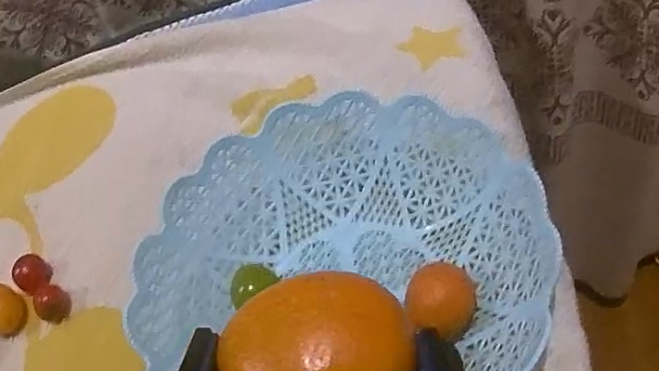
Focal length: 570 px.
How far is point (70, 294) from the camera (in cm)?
38.3
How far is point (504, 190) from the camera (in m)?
0.28
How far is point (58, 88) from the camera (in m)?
0.56
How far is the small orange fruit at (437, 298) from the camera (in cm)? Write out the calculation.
Physical size ≈ 3.4 cm
Edges: (407, 289), (475, 310)
Apparent size = √((475 − 407)² + (310 − 289)²) = 71 px
Distance = focal length × physical size ÷ apparent size = 570 × 3.4 ÷ 71 = 27.3 cm
